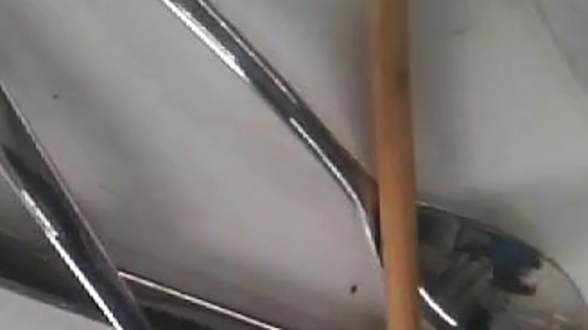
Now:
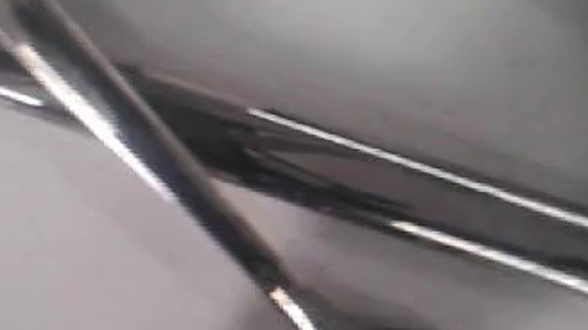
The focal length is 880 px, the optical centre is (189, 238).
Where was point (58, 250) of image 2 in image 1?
out of view
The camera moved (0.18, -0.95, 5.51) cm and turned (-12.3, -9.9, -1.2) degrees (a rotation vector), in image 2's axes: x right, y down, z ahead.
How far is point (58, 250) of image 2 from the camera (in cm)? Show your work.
In image 1: out of view, so can't triangulate
Estimated depth ≈ 10.8 cm
